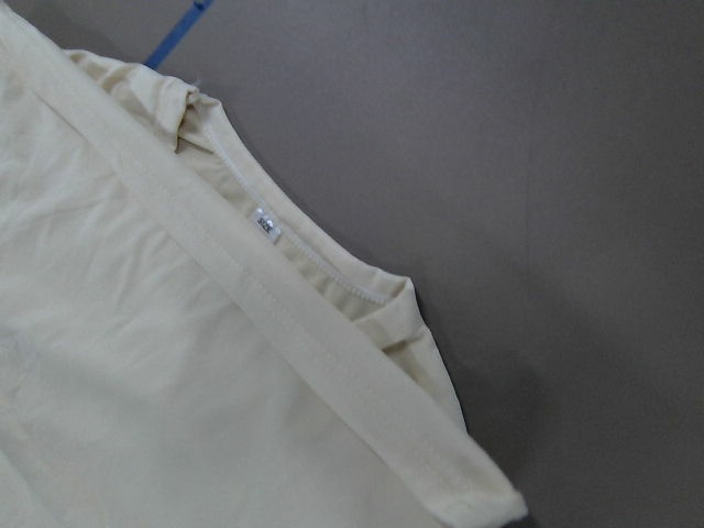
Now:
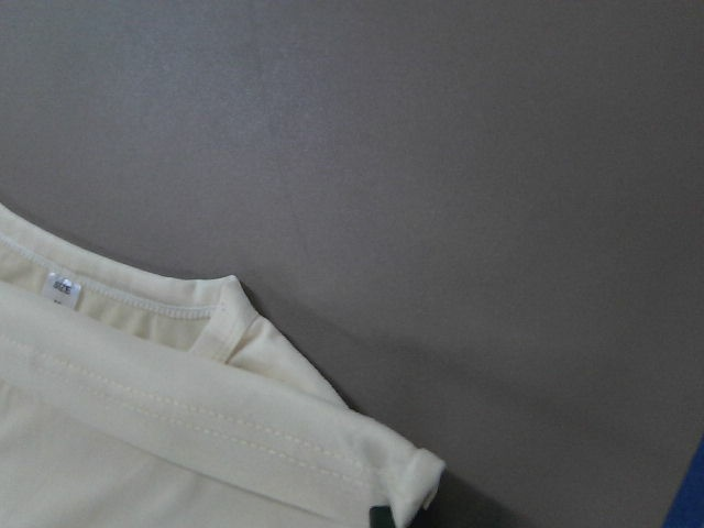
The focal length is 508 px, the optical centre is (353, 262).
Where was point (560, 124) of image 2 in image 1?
out of view
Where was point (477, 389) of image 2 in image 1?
[645, 446]
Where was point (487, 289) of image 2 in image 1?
[687, 368]
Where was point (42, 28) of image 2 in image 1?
out of view
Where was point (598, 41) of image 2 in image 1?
out of view
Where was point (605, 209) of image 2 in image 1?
out of view
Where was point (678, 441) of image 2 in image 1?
out of view
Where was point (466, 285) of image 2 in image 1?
[669, 357]
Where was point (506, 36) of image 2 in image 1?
out of view
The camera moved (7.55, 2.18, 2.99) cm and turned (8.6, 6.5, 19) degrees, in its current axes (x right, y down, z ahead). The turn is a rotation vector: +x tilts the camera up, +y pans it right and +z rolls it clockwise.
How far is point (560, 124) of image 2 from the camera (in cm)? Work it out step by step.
In image 1: out of view, so can't triangulate
Depth ≈ 18.9 cm
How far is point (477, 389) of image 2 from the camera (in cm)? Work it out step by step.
In image 1: (645, 446)
Lens distortion: small
Without the rotation = (645, 446) rotated by (-8.6, -6.5, -19) degrees = (641, 424)
Disparity in x = 641 - 477 = 164 px
Pixels from centre = 641 - 353 = 288 px
Depth = (focal length * move right - pixels from centre * move ahead) / disparity = (508 * 7.55 - 288 * 2.99) / 164 = (3835.4 - 861.12) / 164 = 2974.28 / 164 = 18.1 cm
